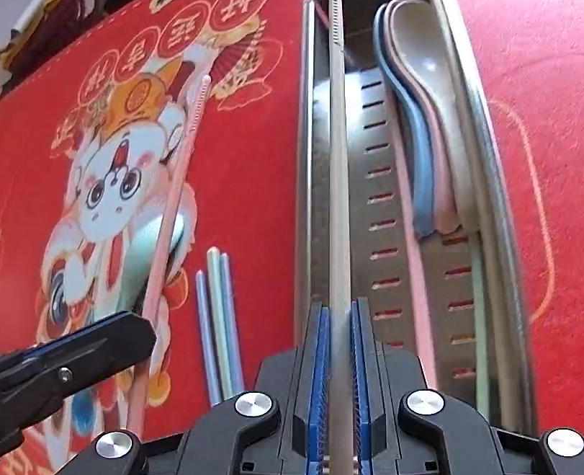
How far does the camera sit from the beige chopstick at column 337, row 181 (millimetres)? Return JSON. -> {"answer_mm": 151}
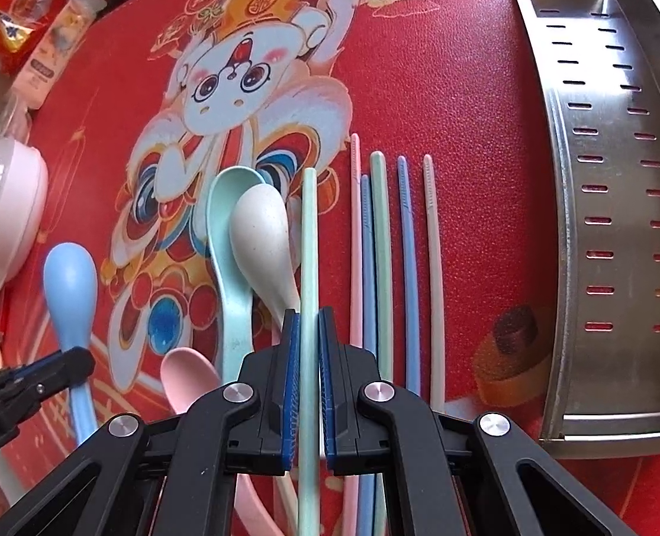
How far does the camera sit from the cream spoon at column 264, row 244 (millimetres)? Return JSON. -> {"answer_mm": 175}
